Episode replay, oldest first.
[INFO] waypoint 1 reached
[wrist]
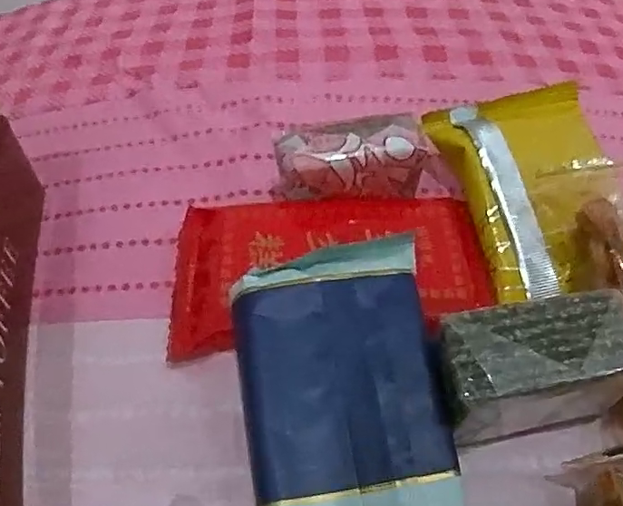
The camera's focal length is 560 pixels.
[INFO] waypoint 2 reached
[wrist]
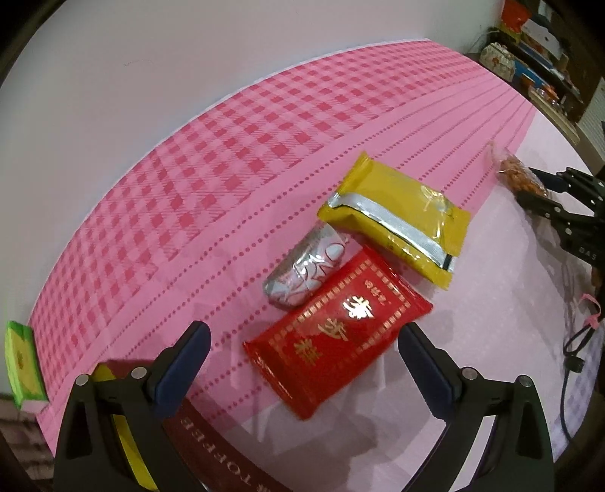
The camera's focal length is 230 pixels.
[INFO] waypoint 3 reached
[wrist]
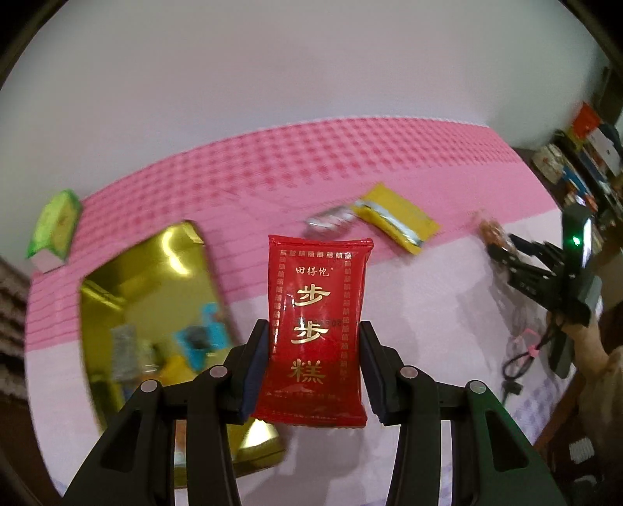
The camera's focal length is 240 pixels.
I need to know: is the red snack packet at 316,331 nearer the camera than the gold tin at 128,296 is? yes
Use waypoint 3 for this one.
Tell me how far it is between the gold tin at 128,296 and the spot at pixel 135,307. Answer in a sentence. The distance of the gold tin at 128,296 from the spot at pixel 135,307 is about 18 millimeters.
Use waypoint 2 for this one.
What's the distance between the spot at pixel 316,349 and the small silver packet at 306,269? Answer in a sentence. The distance from the spot at pixel 316,349 to the small silver packet at 306,269 is 46 millimeters.
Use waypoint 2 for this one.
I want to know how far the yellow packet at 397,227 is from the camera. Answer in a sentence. The z-distance from the camera to the yellow packet at 397,227 is 133 millimeters.
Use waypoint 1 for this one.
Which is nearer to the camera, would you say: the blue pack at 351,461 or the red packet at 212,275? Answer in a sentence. Of the blue pack at 351,461 and the red packet at 212,275, the camera is closer to the blue pack.
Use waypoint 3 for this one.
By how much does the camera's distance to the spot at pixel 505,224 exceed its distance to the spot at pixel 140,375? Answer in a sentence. The distance from the camera to the spot at pixel 505,224 exceeds that to the spot at pixel 140,375 by 142 millimeters.
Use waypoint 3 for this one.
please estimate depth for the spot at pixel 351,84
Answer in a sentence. The picture puts the spot at pixel 351,84 at a depth of 334 millimeters.
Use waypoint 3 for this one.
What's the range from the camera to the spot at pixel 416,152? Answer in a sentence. The spot at pixel 416,152 appears at a camera distance of 348 millimeters.
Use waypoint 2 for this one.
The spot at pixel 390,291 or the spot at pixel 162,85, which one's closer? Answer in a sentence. Between the spot at pixel 162,85 and the spot at pixel 390,291, the one closer to the camera is the spot at pixel 390,291.
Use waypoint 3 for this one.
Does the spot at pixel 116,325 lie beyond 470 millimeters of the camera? no
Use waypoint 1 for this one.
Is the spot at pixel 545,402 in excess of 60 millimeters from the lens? yes
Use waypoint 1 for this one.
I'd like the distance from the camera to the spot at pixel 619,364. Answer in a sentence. From the lens, the spot at pixel 619,364 is about 130 millimeters away.
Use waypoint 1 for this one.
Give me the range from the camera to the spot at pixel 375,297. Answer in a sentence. The distance between the lens and the spot at pixel 375,297 is 152 millimeters.
